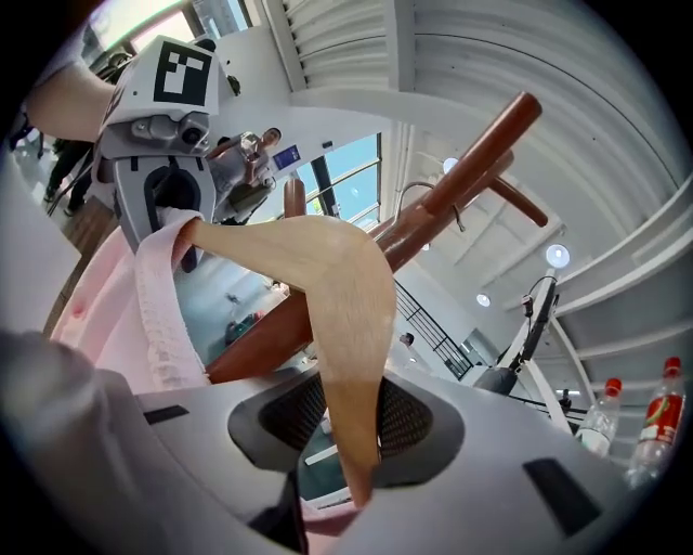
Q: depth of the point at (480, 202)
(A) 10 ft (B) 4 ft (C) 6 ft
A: A
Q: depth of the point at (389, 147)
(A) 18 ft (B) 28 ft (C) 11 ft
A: C
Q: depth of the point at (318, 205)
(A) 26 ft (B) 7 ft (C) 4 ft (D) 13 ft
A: D
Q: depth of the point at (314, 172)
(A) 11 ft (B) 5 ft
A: A
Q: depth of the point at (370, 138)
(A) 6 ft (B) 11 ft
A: B
